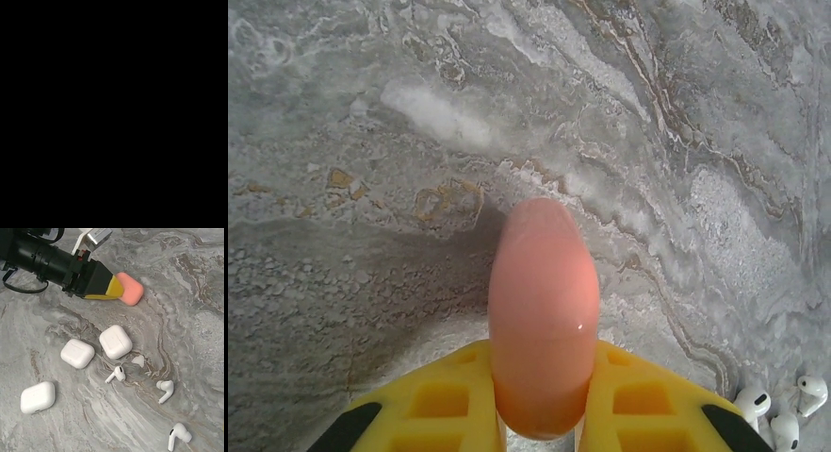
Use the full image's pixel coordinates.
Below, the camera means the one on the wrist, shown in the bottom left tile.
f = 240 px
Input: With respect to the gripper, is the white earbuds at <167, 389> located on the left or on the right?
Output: Right
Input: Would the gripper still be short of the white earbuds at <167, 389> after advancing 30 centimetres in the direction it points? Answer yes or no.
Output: No
